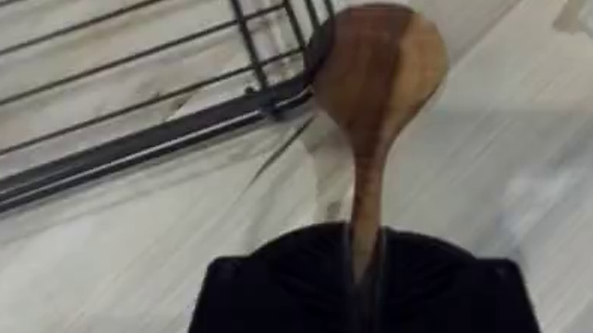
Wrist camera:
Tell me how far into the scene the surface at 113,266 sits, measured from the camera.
about 31 cm
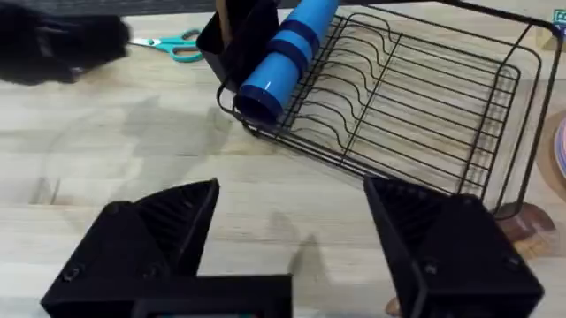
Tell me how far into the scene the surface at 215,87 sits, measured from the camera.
about 58 cm
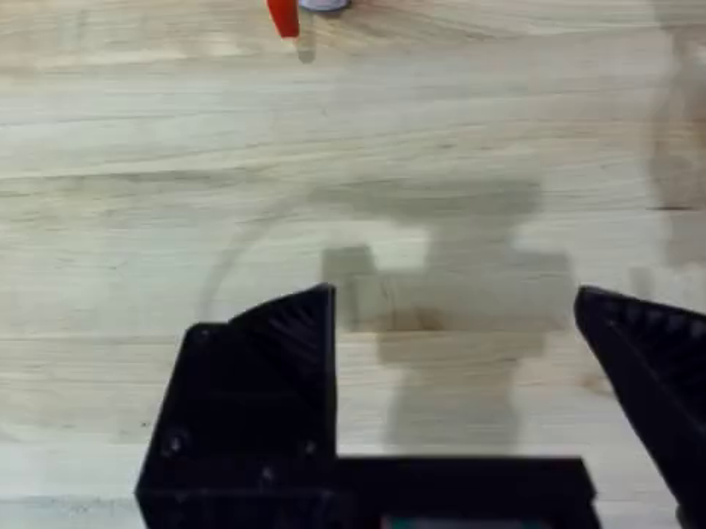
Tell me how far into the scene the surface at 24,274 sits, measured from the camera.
about 45 cm
